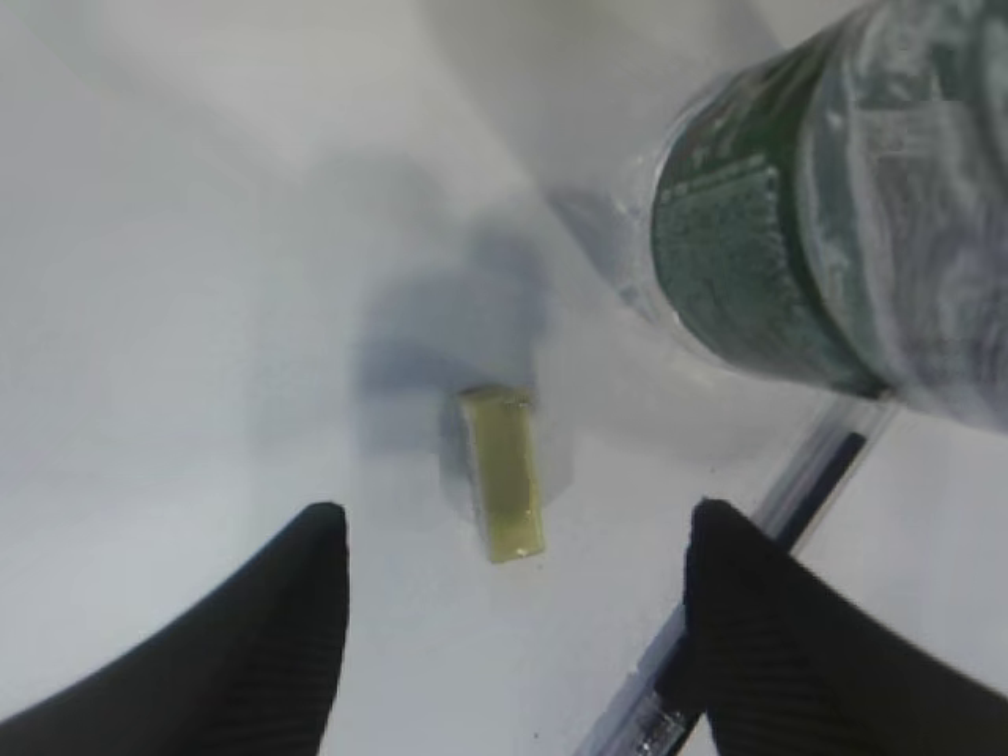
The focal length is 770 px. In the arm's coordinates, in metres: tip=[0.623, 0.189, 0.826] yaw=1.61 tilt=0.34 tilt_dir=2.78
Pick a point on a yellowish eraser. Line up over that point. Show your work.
Yellowish eraser: at (506, 473)
Where the gripper would land: (496, 508)
Gap right in the image ≈ 0.001 m
Gap up in the image ≈ 0.007 m
Image right, in the arm's axes = (cos(yaw), sin(yaw)) = (cos(1.61), sin(1.61)) = (-0.039, 0.999)
Image up, in the arm's axes = (-sin(yaw), cos(yaw)) = (-0.999, -0.039)
Move = gap right · image right + gap up · image up = 0.001 · (-0.039, 0.999) + 0.007 · (-0.999, -0.039) = (-0.007, 0.001) m
Target = tip + move = (0.623, 0.189) + (-0.007, 0.001) = (0.616, 0.190) m
Length of the move = √((-0.007)² + 0.001²) = 0.007 m
Lined up before moving (within 0.02 m)? 0.007 < 0.02, so yes
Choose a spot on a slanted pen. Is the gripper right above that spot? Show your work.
Slanted pen: at (789, 506)
Where the gripper would land: (496, 508)
Gap right in the image ≈ 0.070 m
Gap up in the image ≈ -0.007 m
Image right, in the arm's axes = (cos(yaw), sin(yaw)) = (cos(1.61), sin(1.61)) = (-0.039, 0.999)
Image up, in the arm's axes = (-sin(yaw), cos(yaw)) = (-0.999, -0.039)
Move = gap right · image right + gap up · image up = 0.070 · (-0.039, 0.999) + (-0.007) · (-0.999, -0.039) = (0.004, 0.070) m
Target = tip + move = (0.623, 0.189) + (0.004, 0.070) = (0.627, 0.259) m
Length of the move = √(0.004² + 0.070²) = 0.070 m
Lined up (within 0.02 m)? 0.070 ≥ 0.02, so no
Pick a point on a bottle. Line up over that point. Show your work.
Bottle: at (818, 221)
Where the gripper would land: (496, 508)
Gap right in the image ≈ 0.028 m
Gap up in the image ≈ 0.048 m
Image right, in the arm's axes = (cos(yaw), sin(yaw)) = (cos(1.61), sin(1.61)) = (-0.039, 0.999)
Image up, in the arm's axes = (-sin(yaw), cos(yaw)) = (-0.999, -0.039)
Move = gap right · image right + gap up · image up = 0.028 · (-0.039, 0.999) + 0.048 · (-0.999, -0.039) = (-0.049, 0.026) m
Target = tip + move = (0.623, 0.189) + (-0.049, 0.026) = (0.574, 0.215) m
Length of the move = √((-0.049)² + 0.026²) = 0.055 m
Lined up before moving (within 0.02 m)? 0.055 ≥ 0.02, so no
